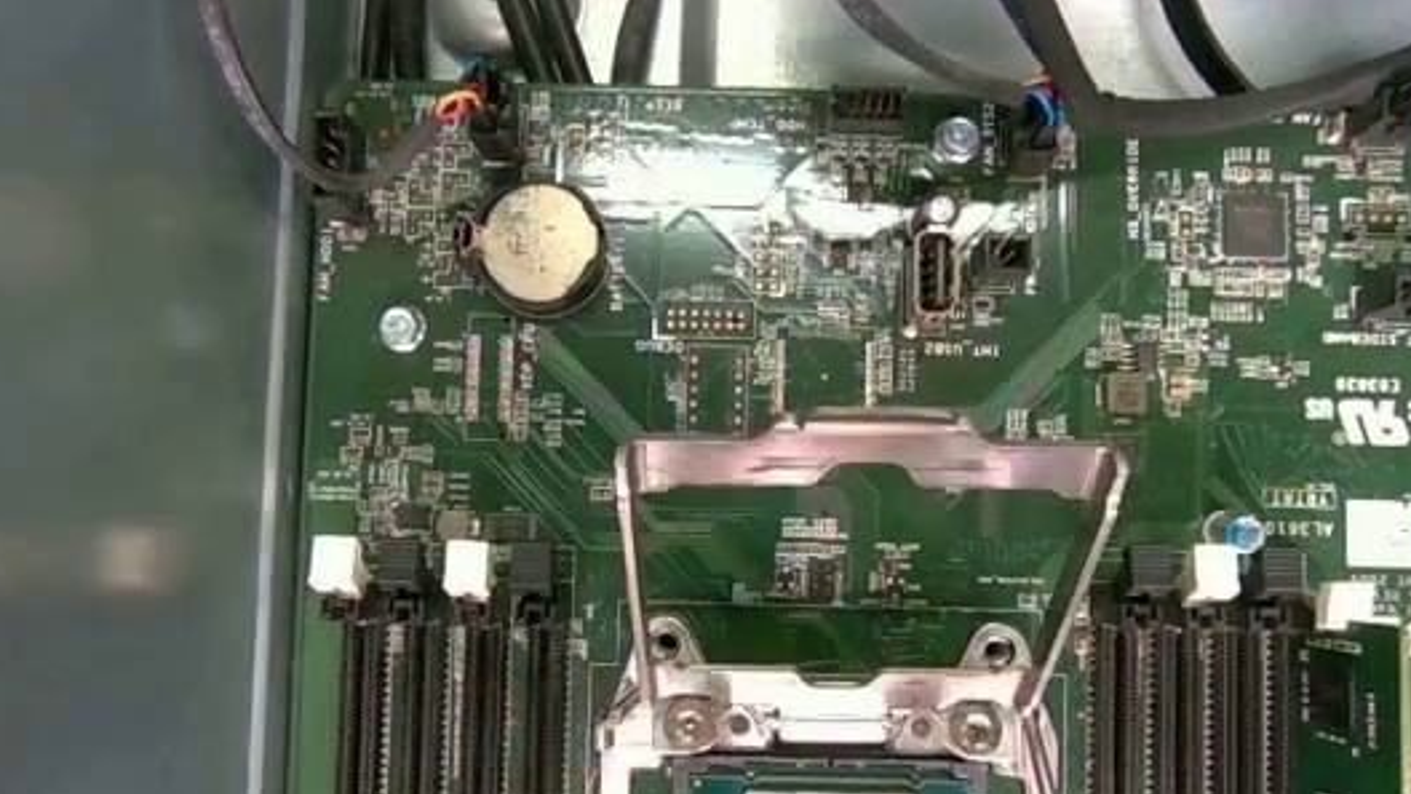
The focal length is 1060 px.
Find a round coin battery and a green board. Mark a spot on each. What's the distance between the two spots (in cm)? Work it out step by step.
Round coin battery: at (543, 244), depth ≈ 17.5 cm
Green board: at (1235, 362), depth ≈ 18.1 cm
Gap across the image ≈ 11.9 cm
Depth gap = 18.1 − 17.5 = 0.6 cm
Distance = √(gap across the image² + depth gap²) = √(11.9² + 0.6²) = 11.9 cm
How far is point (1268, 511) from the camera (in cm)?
18.0
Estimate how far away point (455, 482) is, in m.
0.18
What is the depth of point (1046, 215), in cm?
18.3
